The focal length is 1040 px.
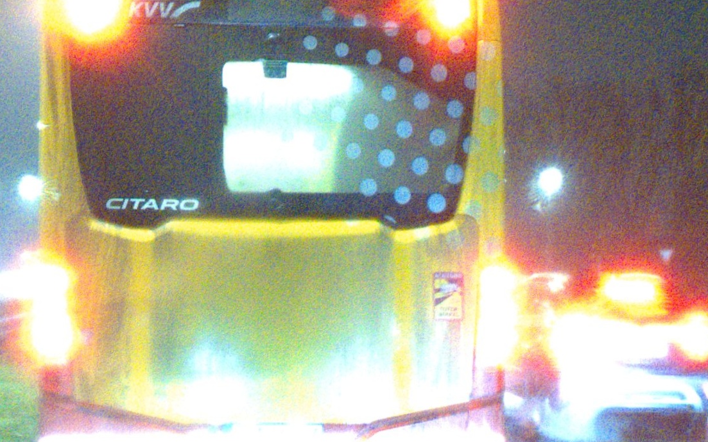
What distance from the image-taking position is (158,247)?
17.4 feet

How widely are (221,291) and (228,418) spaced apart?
0.63 m

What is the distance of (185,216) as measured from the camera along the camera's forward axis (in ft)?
17.7

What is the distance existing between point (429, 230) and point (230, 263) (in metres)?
1.05

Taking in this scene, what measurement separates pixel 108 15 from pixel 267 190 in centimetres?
119

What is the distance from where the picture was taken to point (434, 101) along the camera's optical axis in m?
5.48

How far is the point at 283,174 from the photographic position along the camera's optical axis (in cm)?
535

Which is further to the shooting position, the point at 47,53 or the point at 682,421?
the point at 682,421

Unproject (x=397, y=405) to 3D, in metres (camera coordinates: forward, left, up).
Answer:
(5.36, -0.22, -0.91)

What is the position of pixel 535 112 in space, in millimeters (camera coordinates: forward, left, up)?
(5430, -935, 531)

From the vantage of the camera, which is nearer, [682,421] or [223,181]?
[223,181]

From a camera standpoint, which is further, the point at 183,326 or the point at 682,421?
the point at 682,421

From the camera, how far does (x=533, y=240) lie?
5448mm

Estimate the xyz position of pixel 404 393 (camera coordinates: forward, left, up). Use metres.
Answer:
(5.37, -0.26, -0.86)

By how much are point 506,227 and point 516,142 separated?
44 cm

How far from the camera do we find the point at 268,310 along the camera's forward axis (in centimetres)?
532

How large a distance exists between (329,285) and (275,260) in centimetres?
31

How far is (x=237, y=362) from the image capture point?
528 cm

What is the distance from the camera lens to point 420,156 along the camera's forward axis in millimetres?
5424

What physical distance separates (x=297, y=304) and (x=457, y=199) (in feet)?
3.24

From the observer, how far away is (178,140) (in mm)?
5325
